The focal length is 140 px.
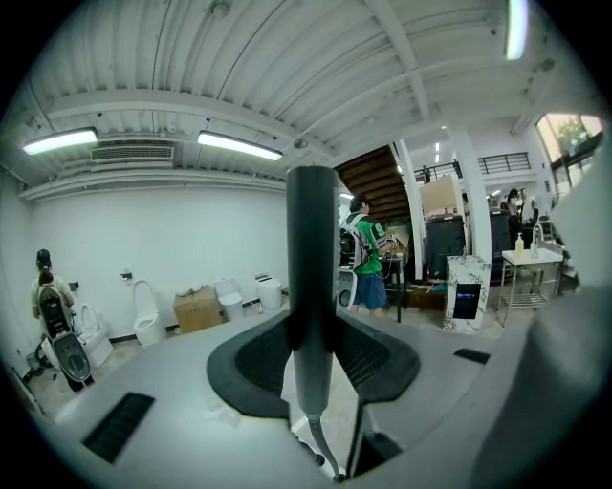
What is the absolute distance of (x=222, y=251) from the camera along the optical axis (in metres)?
2.434

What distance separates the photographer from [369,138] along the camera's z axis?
1.933 meters

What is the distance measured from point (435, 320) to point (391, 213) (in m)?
2.949

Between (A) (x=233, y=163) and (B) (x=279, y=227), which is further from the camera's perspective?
(B) (x=279, y=227)

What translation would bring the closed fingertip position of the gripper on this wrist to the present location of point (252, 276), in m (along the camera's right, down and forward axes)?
(-1.226, 0.653, 2.736)

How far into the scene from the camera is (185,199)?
195.8 centimetres

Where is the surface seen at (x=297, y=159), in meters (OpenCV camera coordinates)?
(-0.267, -1.685, 2.637)

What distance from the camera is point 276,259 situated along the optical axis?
330.3cm

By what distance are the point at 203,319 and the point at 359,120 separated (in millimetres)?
3538

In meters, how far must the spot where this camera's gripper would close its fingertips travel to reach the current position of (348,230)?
1.285

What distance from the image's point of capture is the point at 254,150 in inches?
65.13

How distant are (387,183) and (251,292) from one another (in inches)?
147.89

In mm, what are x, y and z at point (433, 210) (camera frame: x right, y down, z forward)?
(2906, -769, 2770)

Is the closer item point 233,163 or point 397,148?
point 397,148

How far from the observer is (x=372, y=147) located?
6.771ft

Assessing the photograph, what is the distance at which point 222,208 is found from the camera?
96.76 inches

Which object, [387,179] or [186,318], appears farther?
[387,179]

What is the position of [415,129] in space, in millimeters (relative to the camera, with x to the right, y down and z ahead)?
(1502, -1642, 1472)

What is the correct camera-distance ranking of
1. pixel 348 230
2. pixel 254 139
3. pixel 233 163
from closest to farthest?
pixel 348 230
pixel 254 139
pixel 233 163

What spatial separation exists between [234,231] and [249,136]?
67.90 inches

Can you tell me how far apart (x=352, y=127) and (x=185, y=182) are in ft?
9.555

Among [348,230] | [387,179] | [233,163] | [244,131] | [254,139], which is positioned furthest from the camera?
[387,179]

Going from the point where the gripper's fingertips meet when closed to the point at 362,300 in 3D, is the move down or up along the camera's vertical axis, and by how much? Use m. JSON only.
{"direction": "down", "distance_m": 0.562}

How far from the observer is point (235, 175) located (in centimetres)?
231.7

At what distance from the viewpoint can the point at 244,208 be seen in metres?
2.794

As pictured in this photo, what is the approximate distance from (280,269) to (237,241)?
1.220 m

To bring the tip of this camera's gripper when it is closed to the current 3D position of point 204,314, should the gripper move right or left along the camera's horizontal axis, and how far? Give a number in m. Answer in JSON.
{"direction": "left", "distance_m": 1.406}
